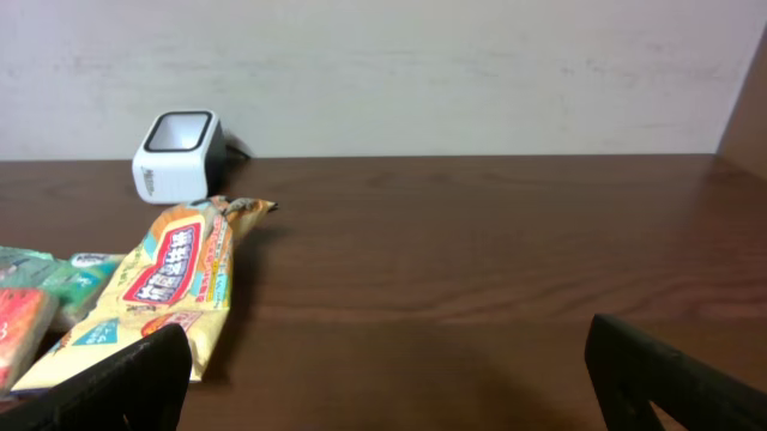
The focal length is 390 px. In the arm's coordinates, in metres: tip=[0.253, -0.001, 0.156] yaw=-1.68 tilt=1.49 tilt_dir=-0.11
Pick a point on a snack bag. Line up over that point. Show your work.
Snack bag: pixel (169, 287)
Where the gripper would land: below the picture
Gap right in the picture ≈ -0.170 m
Gap up in the picture ≈ 0.171 m
Picture right, in the arm's axes = (cos(yaw), sin(yaw)) = (cos(-1.68), sin(-1.68)) = (-0.109, -0.994)
Picture up, in the arm's axes = (-sin(yaw), cos(yaw)) = (0.994, -0.109)
Move = gap right × picture right + gap up × picture up = -0.170 × (-0.109, -0.994) + 0.171 × (0.994, -0.109) = (0.189, 0.150) m
Goal = tip + move = (0.253, -0.001) + (0.189, 0.150) = (0.442, 0.149) m
Distance to move = √(0.189² + 0.150²) = 0.241 m
Lined up already (within 0.02 m)? 0.241 ≥ 0.02, so no
